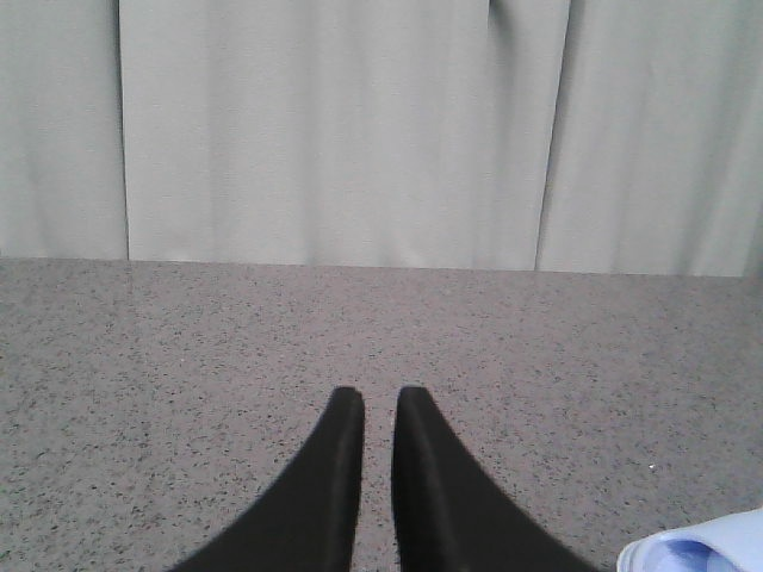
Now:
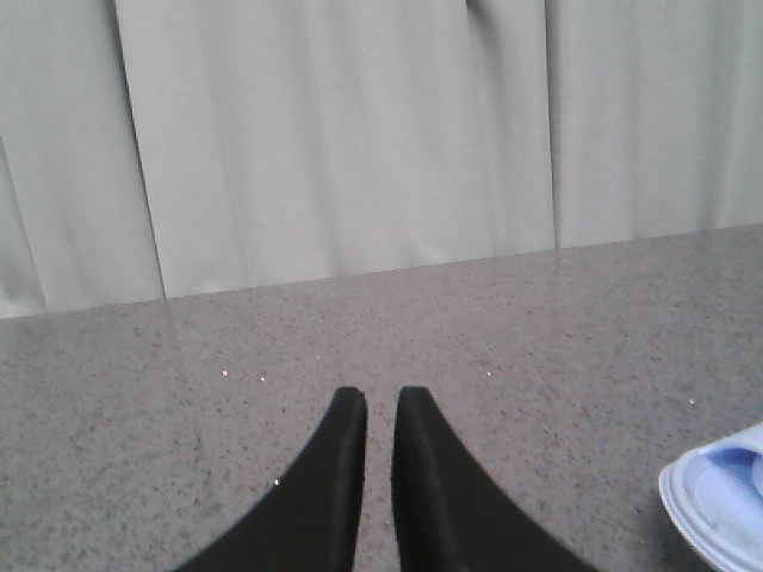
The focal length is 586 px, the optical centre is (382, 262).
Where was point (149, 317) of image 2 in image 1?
[108, 280]
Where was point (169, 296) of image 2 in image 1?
[133, 258]
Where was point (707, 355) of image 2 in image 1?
[671, 416]
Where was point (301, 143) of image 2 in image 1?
[295, 122]
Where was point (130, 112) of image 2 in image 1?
[118, 59]
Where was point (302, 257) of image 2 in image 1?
[278, 240]
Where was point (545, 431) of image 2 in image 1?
[504, 479]
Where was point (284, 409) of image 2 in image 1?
[240, 412]
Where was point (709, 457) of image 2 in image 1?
[670, 544]
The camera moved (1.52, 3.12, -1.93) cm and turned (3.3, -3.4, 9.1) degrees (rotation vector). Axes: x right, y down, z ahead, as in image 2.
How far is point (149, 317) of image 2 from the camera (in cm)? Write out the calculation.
In image 1: (108, 280)
Lens distortion: small
Without the rotation = (108, 280) rotated by (-3.3, 3.4, -9.1) degrees = (157, 352)
Disparity in y = 352 - 317 = 35 px
Pixels from centre = 352 - 262 = 90 px
Depth = (focal length · move down - pixels from centre · move ahead) / disparity = (586 · 3.12 - 90 · (-1.93)) / 35 = (1828.32 - (-173.7)) / 35 = 2002.02 / 35 = 57.2 cm
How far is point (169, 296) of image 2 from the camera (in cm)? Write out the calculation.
In image 1: (133, 258)
Lens distortion: small
Without the rotation = (133, 258) rotated by (-3.3, 3.4, -9.1) degrees = (177, 327)
Disparity in y = 327 - 296 = 31 px
Pixels from centre = 327 - 262 = 65 px
Depth = (focal length · move down - pixels from centre · move ahead) / disparity = (586 · 3.12 - 65 · (-1.93)) / 31 = (1828.32 - (-125.45)) / 31 = 1953.77 / 31 = 63.0 cm
